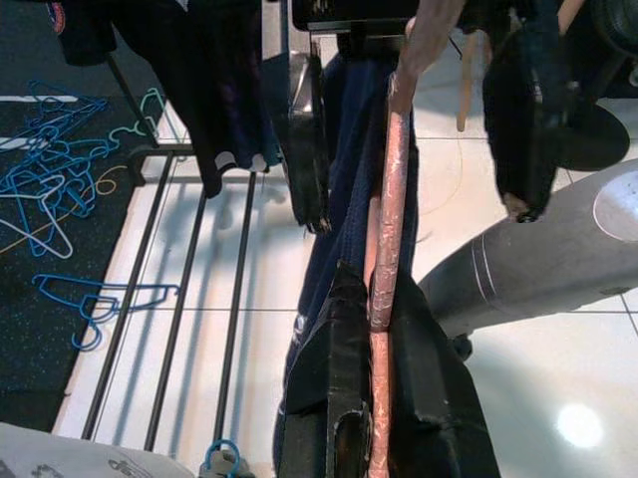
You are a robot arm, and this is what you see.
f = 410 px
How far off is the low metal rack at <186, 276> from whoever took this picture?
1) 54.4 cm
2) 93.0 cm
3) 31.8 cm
2) 93.0 cm
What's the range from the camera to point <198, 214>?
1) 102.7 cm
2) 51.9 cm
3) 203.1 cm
1) 102.7 cm
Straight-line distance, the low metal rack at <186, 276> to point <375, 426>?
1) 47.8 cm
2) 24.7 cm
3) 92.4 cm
3) 92.4 cm
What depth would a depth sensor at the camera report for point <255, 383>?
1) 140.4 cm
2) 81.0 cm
2) 81.0 cm
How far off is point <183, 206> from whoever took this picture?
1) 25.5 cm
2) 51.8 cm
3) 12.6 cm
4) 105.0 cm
4) 105.0 cm
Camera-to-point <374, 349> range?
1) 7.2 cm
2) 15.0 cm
1) 7.2 cm
